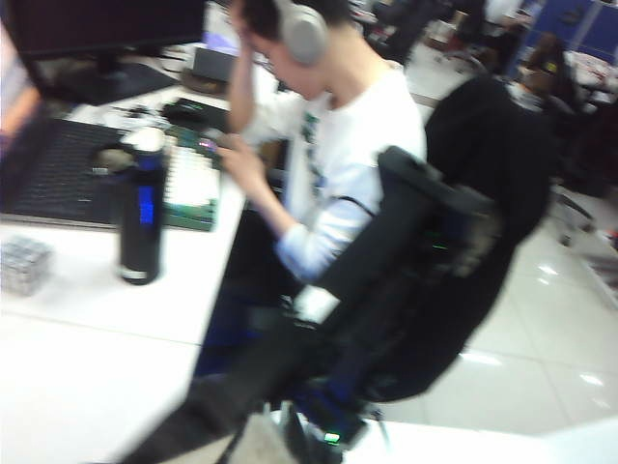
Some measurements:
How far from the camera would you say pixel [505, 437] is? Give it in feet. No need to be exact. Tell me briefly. 2 feet, roughly.
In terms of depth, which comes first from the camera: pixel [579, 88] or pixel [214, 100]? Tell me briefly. Pixel [214, 100].
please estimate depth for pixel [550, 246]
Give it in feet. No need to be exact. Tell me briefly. Maybe 10 feet.
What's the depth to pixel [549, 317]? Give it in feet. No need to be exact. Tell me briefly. Depth: 8 feet.
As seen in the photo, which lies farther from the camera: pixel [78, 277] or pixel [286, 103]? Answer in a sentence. Pixel [286, 103] is further.
